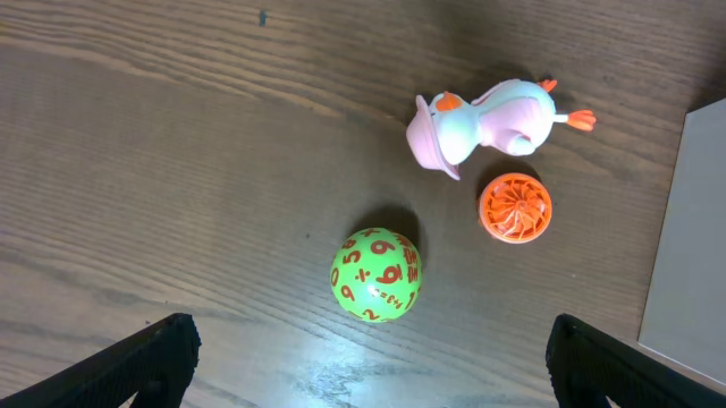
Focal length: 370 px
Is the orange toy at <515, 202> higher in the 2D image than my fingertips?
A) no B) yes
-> B
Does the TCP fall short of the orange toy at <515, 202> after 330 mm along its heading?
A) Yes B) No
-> B
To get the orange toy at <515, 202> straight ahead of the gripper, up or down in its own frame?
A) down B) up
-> A
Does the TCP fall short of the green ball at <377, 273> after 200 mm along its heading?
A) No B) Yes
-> A
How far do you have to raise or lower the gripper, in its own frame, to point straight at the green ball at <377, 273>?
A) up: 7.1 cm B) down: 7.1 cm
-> B
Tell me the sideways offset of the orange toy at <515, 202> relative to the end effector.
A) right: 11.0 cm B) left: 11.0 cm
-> A
